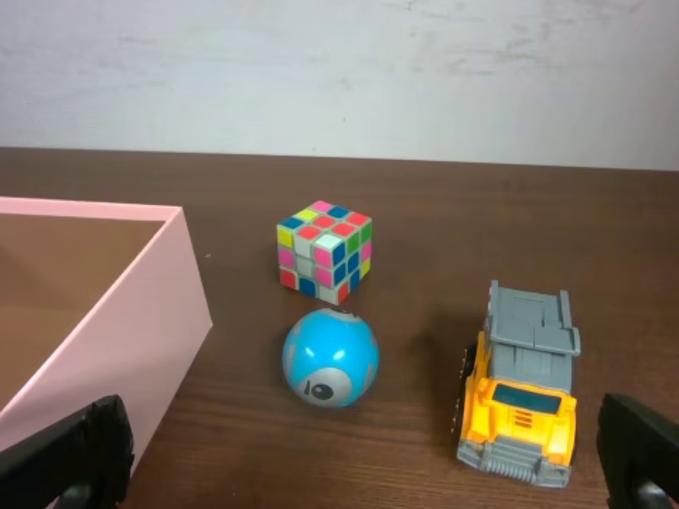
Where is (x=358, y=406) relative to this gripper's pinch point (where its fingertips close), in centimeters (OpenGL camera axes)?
(1.0, -6.2, -19.8)

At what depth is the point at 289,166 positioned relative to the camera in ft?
1.94

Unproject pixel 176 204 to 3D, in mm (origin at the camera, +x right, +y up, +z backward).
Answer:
(-182, 56, -517)

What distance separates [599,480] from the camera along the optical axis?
24.8 cm

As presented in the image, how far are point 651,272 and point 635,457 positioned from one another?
389mm

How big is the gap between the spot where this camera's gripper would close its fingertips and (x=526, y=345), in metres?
0.17

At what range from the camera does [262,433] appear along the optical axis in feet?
0.91

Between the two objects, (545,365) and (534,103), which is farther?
(534,103)

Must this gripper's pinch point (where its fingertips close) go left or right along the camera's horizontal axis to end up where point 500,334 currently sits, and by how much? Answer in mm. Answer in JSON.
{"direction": "right", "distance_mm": 84}

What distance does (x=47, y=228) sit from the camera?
317mm

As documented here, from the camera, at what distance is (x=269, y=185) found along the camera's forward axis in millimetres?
548

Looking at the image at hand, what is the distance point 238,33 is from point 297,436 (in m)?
0.47

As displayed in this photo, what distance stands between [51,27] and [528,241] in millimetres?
621

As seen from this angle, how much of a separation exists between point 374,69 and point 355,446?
43.0 cm

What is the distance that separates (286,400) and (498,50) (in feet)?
1.45

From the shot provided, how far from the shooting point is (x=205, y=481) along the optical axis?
0.26m

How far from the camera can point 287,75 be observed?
561 millimetres

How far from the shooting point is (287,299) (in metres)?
0.38

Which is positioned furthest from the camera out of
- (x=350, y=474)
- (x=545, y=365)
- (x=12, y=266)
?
(x=12, y=266)

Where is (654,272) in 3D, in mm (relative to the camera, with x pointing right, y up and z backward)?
(279, -16, -396)

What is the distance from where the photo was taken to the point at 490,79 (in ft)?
1.73

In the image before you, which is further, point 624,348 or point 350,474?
point 624,348

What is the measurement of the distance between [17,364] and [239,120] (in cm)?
38.7

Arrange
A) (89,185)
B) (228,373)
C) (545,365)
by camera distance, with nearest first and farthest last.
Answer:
(545,365)
(228,373)
(89,185)

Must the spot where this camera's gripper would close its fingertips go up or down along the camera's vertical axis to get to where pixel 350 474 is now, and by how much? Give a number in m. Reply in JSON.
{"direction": "down", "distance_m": 0.088}

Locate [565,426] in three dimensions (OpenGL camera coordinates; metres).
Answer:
(0.113, -0.086, -0.224)

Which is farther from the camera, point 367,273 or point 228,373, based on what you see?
point 367,273
